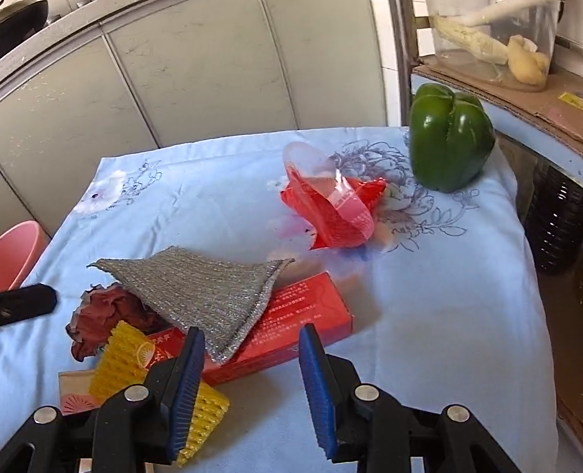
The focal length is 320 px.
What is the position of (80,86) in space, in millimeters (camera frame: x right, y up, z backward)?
(-474, 362, -545)

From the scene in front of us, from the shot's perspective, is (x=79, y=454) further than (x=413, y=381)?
No

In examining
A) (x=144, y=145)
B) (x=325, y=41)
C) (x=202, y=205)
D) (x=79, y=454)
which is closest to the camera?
(x=79, y=454)

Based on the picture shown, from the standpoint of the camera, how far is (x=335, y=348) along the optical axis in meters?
0.182

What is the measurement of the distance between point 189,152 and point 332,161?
0.612 ft

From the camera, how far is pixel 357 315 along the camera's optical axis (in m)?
0.195

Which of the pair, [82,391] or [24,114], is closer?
[82,391]

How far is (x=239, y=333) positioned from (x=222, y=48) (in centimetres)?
75.4

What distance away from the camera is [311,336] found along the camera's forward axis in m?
0.110

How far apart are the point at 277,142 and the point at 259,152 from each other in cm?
2.5

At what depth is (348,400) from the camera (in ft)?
0.250

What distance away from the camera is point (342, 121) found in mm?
1012

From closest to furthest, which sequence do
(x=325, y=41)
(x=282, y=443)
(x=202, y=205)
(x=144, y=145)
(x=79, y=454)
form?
(x=79, y=454) → (x=282, y=443) → (x=202, y=205) → (x=144, y=145) → (x=325, y=41)

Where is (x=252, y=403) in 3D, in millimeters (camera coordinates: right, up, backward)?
(-20, -98, -164)

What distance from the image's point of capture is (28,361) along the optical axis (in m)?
0.202

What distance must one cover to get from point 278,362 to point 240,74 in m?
0.773

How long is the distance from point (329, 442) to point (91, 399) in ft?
0.519

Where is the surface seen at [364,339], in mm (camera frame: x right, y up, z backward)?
(46, -62, -182)

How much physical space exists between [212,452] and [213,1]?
848mm

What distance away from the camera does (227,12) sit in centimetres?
63.2

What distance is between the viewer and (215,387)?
0.571 ft

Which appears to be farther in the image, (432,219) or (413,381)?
(432,219)

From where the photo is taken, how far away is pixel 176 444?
2.43 inches
